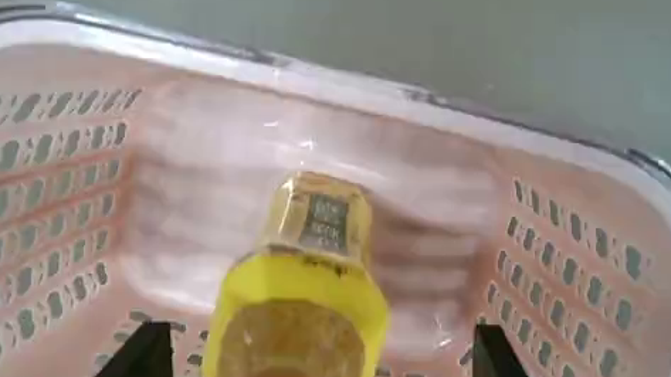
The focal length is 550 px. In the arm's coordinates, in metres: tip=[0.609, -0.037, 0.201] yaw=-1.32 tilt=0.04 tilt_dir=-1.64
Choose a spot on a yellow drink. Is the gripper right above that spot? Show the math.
Yellow drink: pixel (295, 326)
Where the gripper would land: (326, 303)
Error right in the image ≈ -0.009 m
Error up in the image ≈ -0.005 m
Image right, in the arm's axes = (cos(yaw), sin(yaw)) = (cos(-1.32), sin(-1.32)) = (0.248, -0.969)
Image up, in the arm's axes = (-sin(yaw), cos(yaw)) = (0.969, 0.248)
Move = error right × image right + error up × image up = -0.009 × (0.248, -0.969) + (-0.005) × (0.969, 0.248) = (-0.007, 0.007) m
Goal = tip + move = (0.609, -0.037) + (-0.007, 0.007) = (0.602, -0.030) m
Distance to move = √((-0.007)² + 0.007²) = 0.010 m
Lined up (within 0.02 m)? 0.010 < 0.02, so yes
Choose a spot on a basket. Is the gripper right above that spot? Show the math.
Basket: pixel (607, 220)
Where the gripper would land: (326, 303)
Error right in the image ≈ 0.112 m
Error up in the image ≈ 0.015 m
Image right, in the arm's axes = (cos(yaw), sin(yaw)) = (cos(-1.32), sin(-1.32)) = (0.248, -0.969)
Image up, in the arm's axes = (-sin(yaw), cos(yaw)) = (0.969, 0.248)
Move = error right × image right + error up × image up = 0.112 × (0.248, -0.969) + 0.015 × (0.969, 0.248) = (0.042, -0.105) m
Goal = tip + move = (0.609, -0.037) + (0.042, -0.105) = (0.651, -0.142) m
Distance to move = √(0.042² + (-0.105)²) = 0.113 m
Lined up (within 0.02 m)? 0.113 ≥ 0.02, so no
